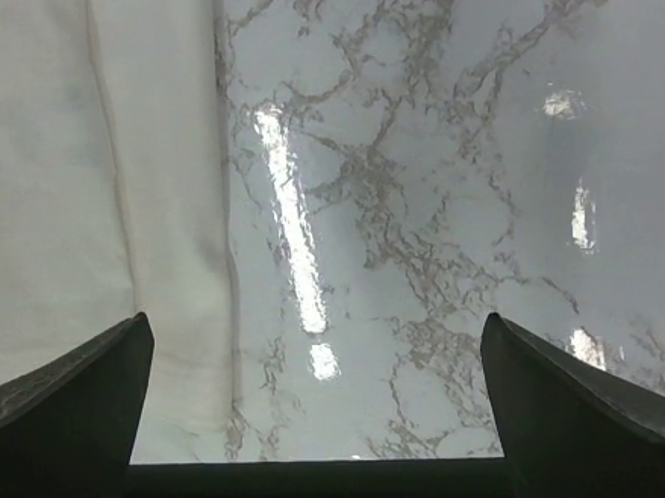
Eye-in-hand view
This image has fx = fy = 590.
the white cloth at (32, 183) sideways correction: 0.119 meters to the left
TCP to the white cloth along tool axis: 0.102 meters
